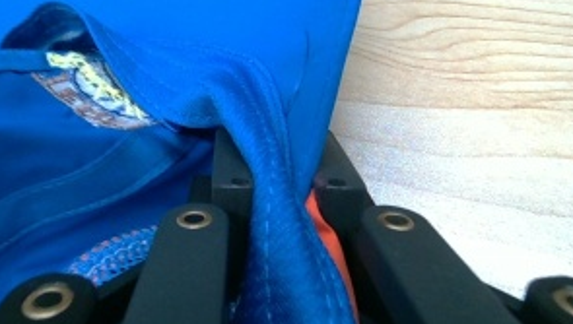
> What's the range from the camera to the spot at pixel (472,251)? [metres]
0.118
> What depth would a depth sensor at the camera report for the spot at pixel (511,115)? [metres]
0.135
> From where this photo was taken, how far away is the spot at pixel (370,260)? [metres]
0.070
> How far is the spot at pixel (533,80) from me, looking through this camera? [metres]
0.140
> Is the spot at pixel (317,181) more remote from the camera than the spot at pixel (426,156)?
No.
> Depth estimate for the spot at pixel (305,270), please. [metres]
0.069
